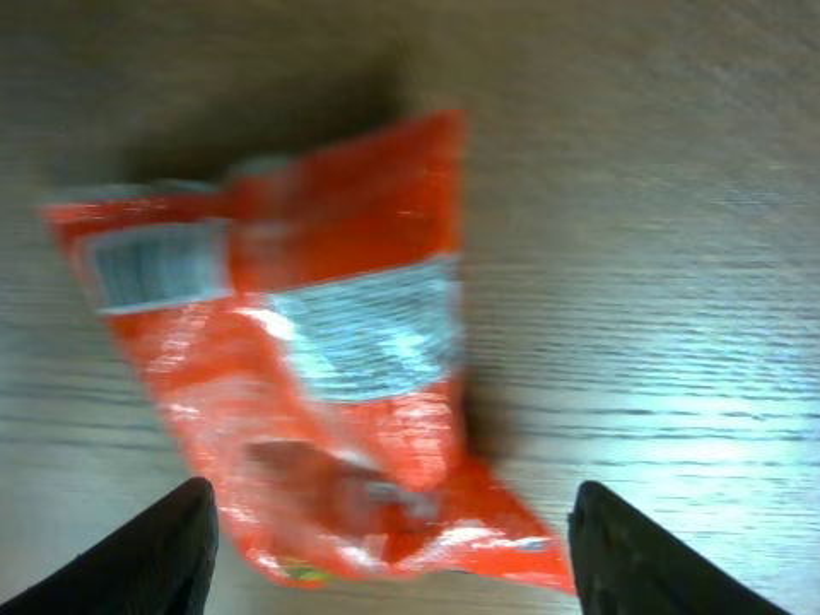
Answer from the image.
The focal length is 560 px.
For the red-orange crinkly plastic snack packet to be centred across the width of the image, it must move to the right.
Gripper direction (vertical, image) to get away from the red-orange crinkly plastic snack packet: down.
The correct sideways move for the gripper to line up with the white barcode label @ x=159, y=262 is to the left.
